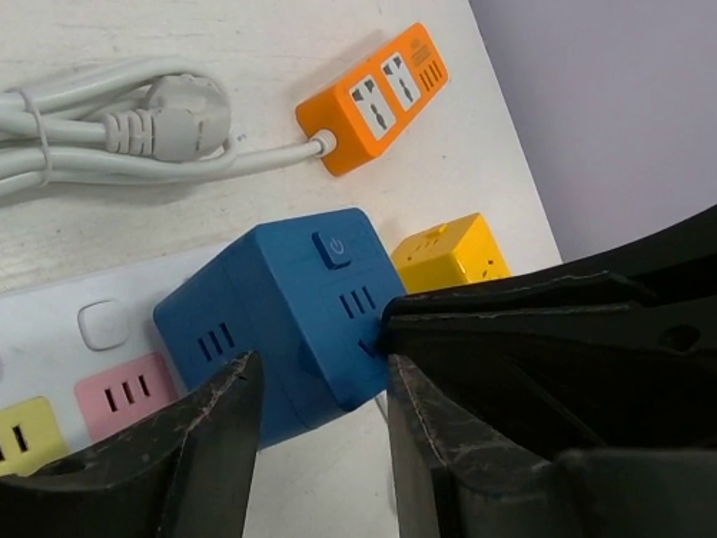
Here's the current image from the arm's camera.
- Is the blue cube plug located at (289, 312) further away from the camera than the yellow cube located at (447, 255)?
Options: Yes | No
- No
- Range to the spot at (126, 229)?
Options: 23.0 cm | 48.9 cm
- 23.0 cm
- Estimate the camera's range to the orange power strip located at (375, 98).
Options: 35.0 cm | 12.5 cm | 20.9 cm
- 35.0 cm
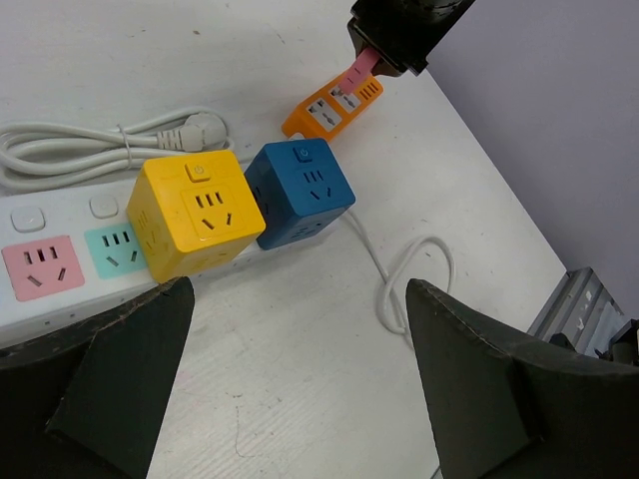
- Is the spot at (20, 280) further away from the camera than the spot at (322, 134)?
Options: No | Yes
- No
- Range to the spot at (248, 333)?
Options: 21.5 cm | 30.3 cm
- 30.3 cm
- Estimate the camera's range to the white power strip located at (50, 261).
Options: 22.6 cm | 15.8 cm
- 22.6 cm
